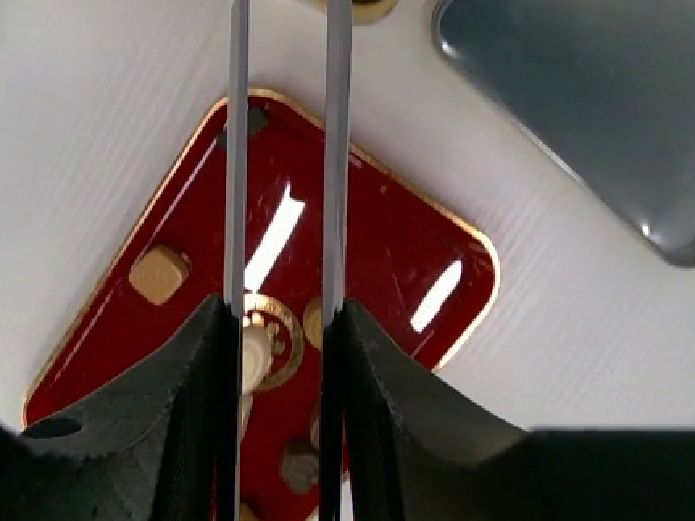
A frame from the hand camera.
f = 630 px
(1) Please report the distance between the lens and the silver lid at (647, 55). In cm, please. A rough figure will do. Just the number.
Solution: 30
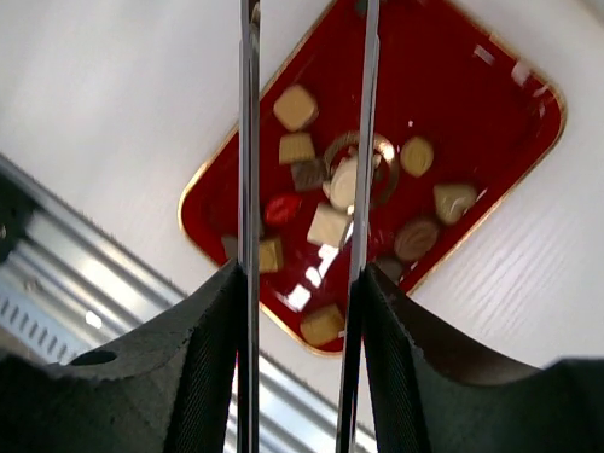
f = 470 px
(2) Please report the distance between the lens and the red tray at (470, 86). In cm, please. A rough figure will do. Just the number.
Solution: 31
